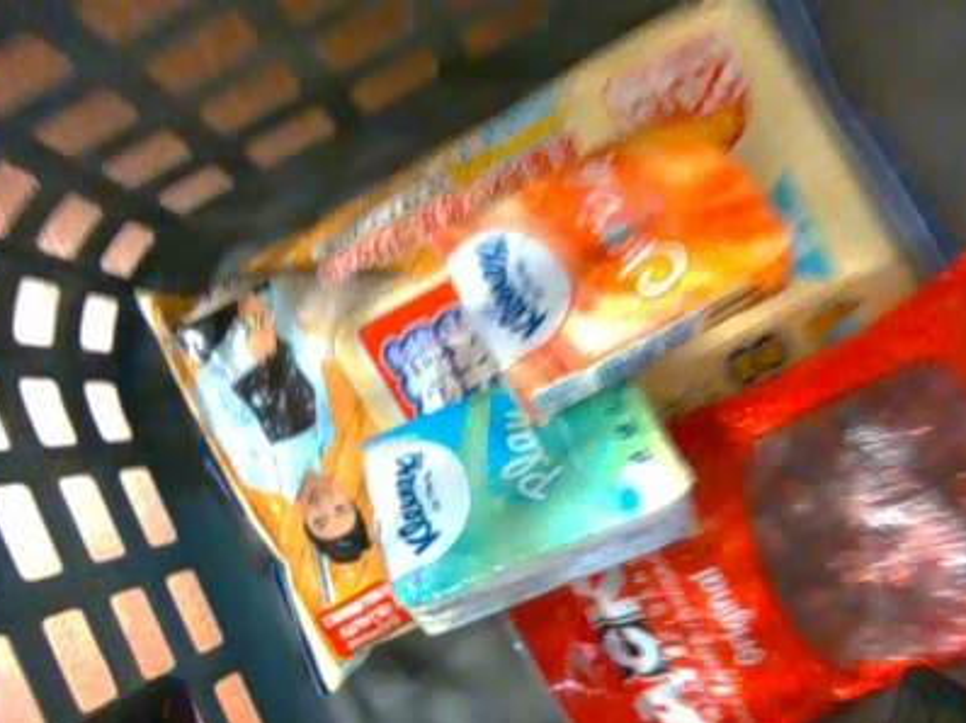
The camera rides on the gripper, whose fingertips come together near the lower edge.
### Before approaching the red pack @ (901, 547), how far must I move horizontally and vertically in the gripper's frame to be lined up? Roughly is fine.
10 cm right, 5 cm down

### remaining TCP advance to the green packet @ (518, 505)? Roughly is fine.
About 9 cm

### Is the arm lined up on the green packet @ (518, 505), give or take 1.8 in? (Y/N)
Y

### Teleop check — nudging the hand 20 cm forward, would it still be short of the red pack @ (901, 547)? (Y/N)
N

